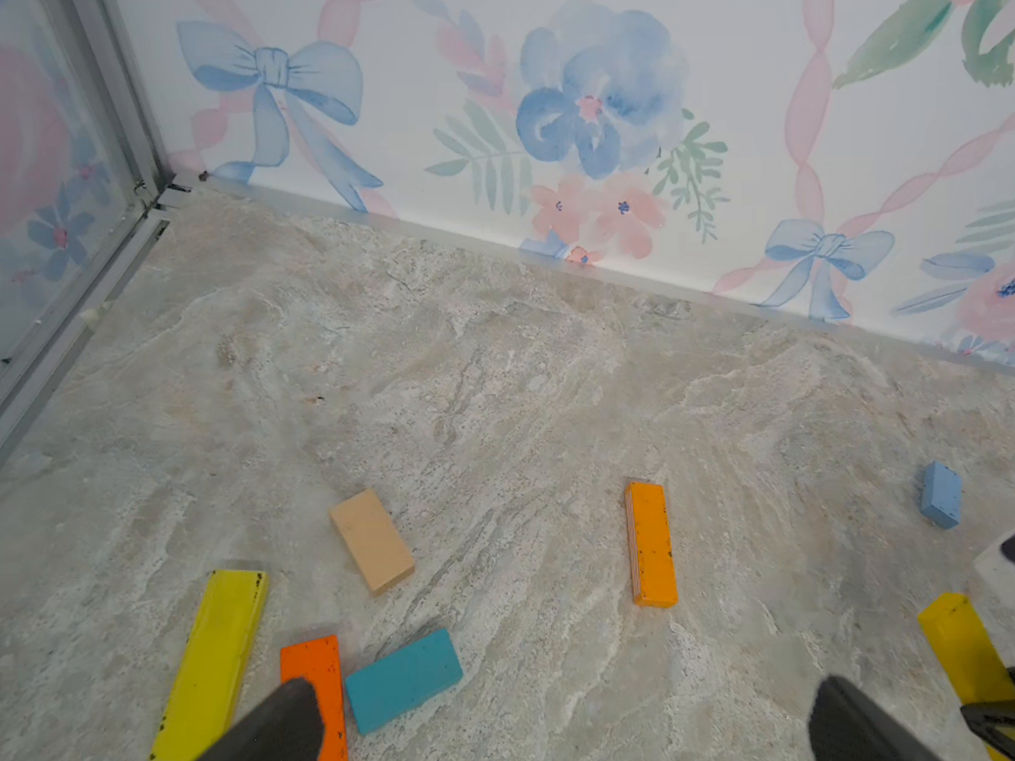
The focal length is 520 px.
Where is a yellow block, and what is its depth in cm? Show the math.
Pixel: (218, 647)
Opposite edges: (182, 660), (242, 680)
Size in pixels = sqrt((242 - 182)^2 + (680 - 660)^2) = 63 px
Physical size: about 3.2 cm
Distance = focal length * physical size / size in pixels = 520 * 3.2 / 63 = 26.4 cm
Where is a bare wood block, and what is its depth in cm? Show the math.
Pixel: (362, 519)
Opposite edges: (350, 498), (396, 582)
Size in pixels = sqrt((396 - 350)^2 + (582 - 498)^2) = 96 px
Physical size: about 5.9 cm
Distance = focal length * physical size / size in pixels = 520 * 5.9 / 96 = 32.0 cm
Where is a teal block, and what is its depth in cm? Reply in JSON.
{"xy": [388, 689], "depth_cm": 28.5}
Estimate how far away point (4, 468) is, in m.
0.31
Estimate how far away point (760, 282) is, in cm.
60.3
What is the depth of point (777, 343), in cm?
56.9
